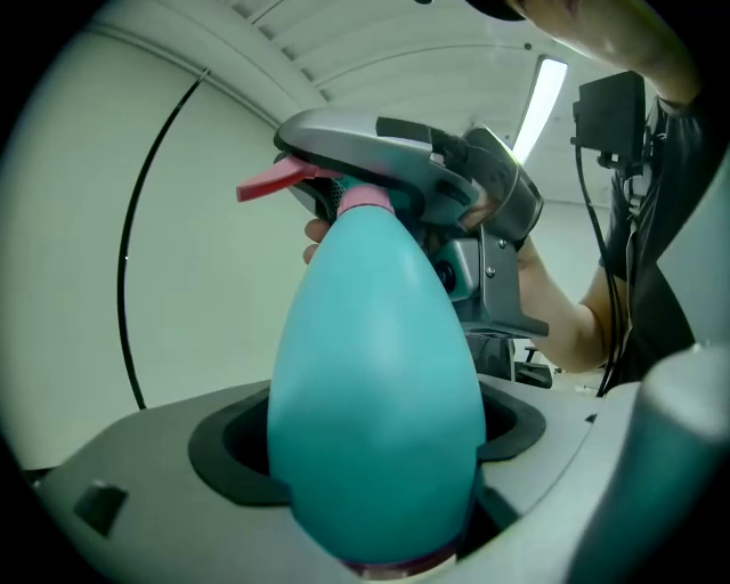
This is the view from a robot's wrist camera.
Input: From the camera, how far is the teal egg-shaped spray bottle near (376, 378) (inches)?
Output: 2 inches
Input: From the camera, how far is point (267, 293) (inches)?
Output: 43 inches
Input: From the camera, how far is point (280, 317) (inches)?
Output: 46 inches
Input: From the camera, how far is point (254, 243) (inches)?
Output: 38 inches
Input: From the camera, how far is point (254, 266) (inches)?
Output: 39 inches
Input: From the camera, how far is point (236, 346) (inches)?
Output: 34 inches
